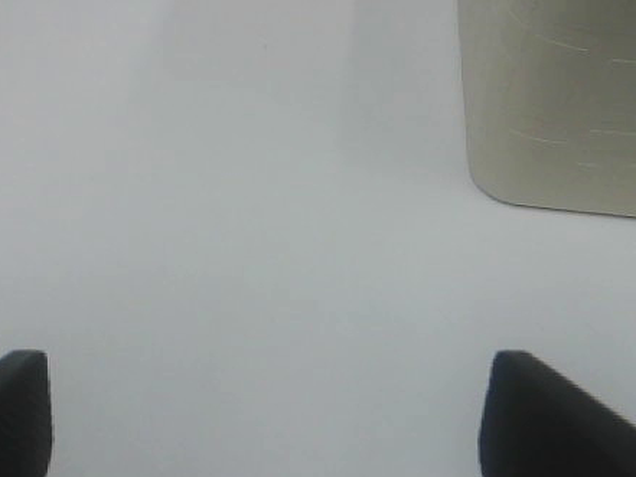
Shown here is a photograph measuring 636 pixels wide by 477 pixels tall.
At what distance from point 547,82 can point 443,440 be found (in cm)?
19.5

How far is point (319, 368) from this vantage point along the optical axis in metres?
0.394

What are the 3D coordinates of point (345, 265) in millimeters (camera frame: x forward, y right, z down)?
(437, 16, 16)

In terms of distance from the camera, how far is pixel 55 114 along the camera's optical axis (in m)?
0.502

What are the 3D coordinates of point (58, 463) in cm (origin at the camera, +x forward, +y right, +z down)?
(35.2, -12.7, 11.0)

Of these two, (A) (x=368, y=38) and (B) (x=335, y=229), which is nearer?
(B) (x=335, y=229)

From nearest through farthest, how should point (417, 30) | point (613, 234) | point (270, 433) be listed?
point (270, 433) < point (613, 234) < point (417, 30)

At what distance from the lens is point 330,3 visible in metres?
0.603

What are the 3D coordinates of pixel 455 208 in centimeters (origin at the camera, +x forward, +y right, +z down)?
(47.1, 8.8, -2.0)

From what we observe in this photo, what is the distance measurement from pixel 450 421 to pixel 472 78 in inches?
9.21

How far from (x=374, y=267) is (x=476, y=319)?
6.5 centimetres

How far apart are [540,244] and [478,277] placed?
4.9 centimetres

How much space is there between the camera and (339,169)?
1.595 ft

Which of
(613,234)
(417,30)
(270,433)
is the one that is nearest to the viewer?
(270,433)

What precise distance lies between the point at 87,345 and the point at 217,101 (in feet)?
0.695

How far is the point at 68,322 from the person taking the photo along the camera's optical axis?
40.0 cm

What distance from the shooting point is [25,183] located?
0.461m

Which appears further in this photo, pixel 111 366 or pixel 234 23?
pixel 234 23

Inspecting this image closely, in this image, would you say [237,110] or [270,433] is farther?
[237,110]

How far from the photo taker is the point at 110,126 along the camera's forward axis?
1.634 feet

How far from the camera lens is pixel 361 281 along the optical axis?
16.96 inches

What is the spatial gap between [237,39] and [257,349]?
27.9 cm

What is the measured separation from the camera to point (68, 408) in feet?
1.212
